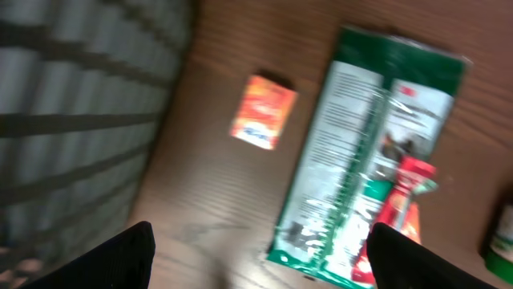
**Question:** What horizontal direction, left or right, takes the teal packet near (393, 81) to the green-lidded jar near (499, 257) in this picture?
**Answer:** right

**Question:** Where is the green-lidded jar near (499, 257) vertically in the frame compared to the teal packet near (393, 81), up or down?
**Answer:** down

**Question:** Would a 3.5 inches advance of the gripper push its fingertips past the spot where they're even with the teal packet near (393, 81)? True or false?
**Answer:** false

